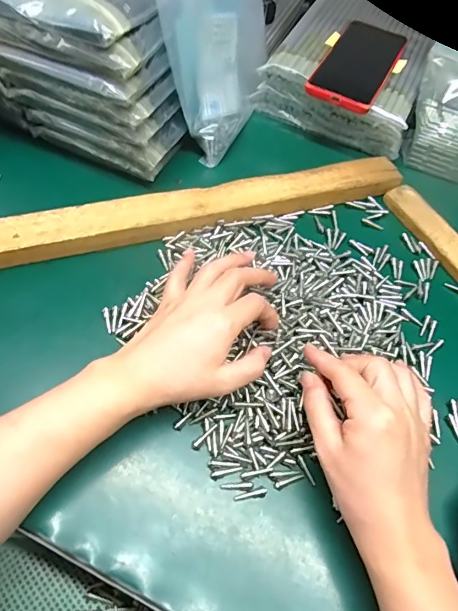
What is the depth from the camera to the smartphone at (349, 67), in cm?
49.4
